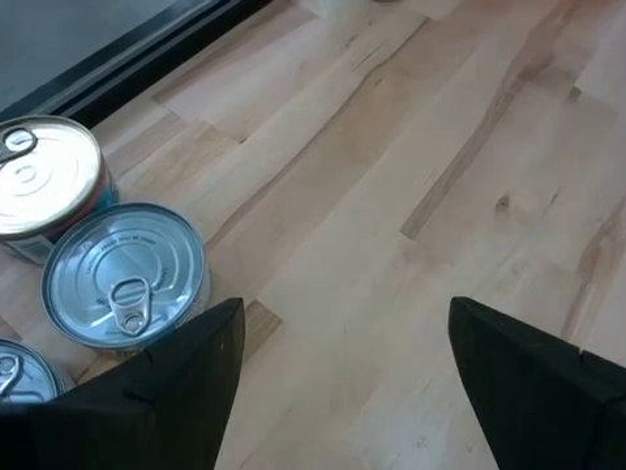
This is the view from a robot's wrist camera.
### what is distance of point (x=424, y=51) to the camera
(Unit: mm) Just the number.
379

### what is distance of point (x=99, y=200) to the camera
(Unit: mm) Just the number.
249

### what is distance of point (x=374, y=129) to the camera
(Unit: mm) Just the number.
329

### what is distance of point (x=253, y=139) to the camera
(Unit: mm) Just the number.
318

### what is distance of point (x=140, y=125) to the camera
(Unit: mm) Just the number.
318

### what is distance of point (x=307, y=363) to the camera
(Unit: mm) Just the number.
239

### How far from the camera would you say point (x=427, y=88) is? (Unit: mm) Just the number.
355

